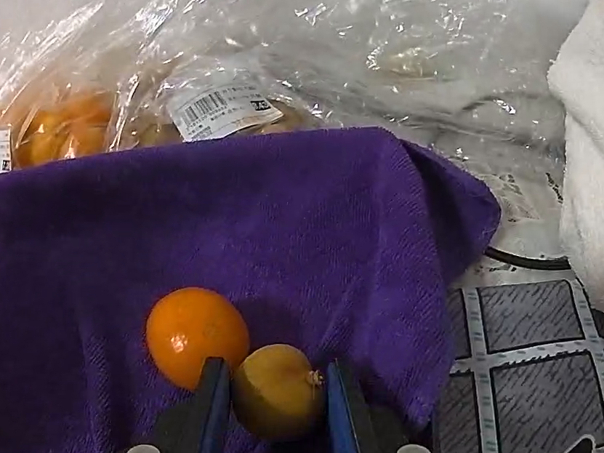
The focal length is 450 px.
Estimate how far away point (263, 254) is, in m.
0.178
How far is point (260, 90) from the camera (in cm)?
21.4
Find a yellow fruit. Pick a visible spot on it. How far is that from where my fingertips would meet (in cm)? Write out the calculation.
Where the fingertips would meet: pixel (281, 381), depth ≈ 12.9 cm
Yellow fruit: pixel (278, 393), depth ≈ 11.4 cm
Forward = object depth - fingertip depth = 11.4 - 12.9 = -1.5 cm
Right of the fingertips ≈ -0.1 cm
Down from the fingertips ≈ -0.1 cm
Distance = sqrt(forward^2 + right^2 + down^2) = sqrt((-1.5)^2 + (-0.1)^2 + (-0.1)^2) = 1.5 cm
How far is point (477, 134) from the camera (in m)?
0.215
